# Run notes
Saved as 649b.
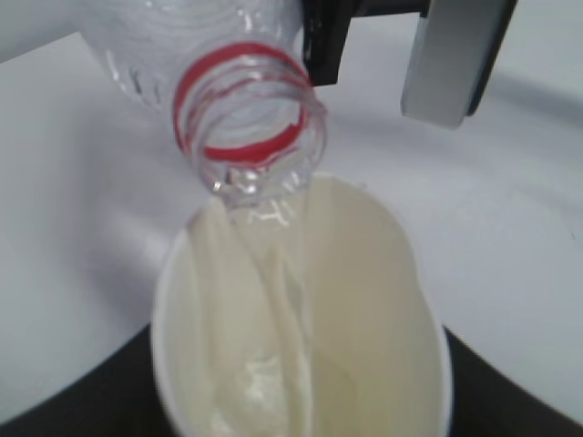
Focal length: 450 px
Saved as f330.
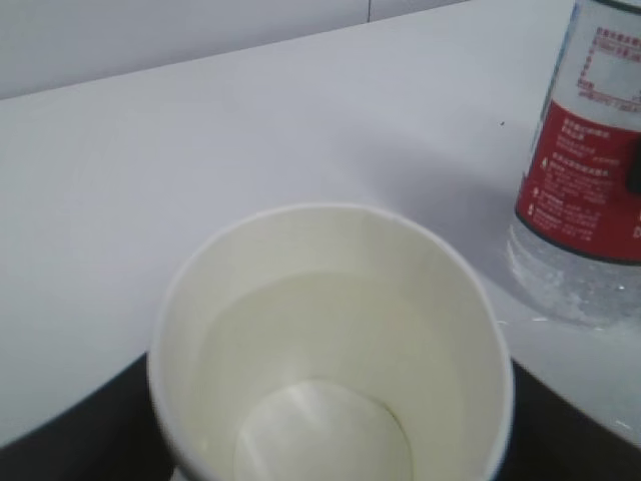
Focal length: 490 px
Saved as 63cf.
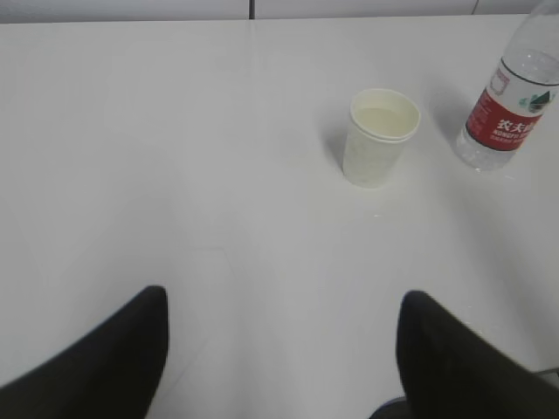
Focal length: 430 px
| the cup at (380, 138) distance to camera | 407 mm |
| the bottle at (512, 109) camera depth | 426 mm |
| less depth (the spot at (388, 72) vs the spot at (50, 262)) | the spot at (50, 262) |
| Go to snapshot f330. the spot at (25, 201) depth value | 242 mm |
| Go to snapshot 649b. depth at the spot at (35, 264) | 243 mm |
